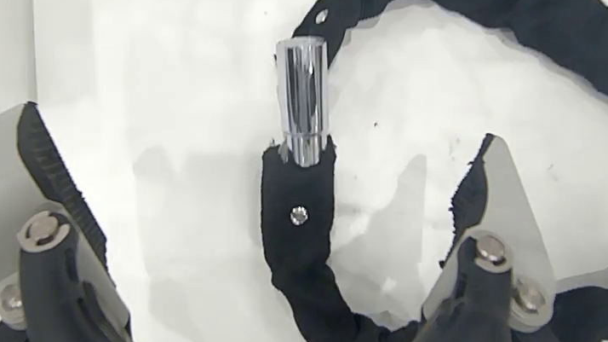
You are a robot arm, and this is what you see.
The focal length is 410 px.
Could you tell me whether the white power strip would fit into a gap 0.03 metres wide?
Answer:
There isn't a white power strip in this view.
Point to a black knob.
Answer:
There isn't a black knob in this view.
